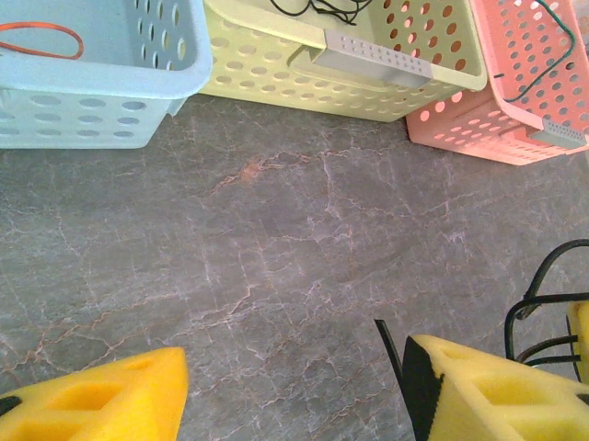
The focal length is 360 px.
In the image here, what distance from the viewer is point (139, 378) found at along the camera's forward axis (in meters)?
0.072

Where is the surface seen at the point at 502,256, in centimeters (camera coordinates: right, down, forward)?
(21.1, 3.5, 35.8)

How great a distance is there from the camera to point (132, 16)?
19.5 centimetres

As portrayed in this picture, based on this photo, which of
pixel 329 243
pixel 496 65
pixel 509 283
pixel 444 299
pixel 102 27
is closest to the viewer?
pixel 102 27

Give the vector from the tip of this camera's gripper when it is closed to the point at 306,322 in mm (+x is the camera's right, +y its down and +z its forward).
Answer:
(9, 29, 131)

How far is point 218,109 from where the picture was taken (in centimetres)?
22.6

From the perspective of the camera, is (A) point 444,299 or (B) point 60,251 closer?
(B) point 60,251

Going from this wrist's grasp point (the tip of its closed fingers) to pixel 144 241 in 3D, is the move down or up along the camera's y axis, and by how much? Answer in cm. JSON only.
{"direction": "up", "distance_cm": 2.4}

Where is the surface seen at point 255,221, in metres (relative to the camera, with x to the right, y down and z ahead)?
(-0.021, 0.000, 0.222)

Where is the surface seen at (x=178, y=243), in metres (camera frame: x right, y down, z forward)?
(-0.060, 0.012, 0.195)

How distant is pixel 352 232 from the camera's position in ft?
0.859

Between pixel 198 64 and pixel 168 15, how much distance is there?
4.2 cm

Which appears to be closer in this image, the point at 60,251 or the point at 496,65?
the point at 60,251

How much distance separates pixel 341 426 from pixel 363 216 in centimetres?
14.2

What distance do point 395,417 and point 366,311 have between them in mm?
73

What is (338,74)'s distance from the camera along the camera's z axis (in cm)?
21.1

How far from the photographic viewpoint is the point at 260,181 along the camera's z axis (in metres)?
0.231

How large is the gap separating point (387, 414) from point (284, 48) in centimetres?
23.6

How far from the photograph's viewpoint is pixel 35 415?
6.1 centimetres

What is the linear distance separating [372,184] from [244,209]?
0.374ft

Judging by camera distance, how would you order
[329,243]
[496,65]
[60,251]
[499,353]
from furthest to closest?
1. [496,65]
2. [499,353]
3. [329,243]
4. [60,251]

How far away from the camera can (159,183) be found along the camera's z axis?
197 millimetres

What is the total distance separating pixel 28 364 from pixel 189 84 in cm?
13.4

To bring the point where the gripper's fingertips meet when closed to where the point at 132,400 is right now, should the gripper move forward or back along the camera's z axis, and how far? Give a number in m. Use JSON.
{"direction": "back", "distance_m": 0.028}

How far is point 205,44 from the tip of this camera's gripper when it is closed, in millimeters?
110

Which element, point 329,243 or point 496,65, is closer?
point 329,243

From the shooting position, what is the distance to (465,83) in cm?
23.0
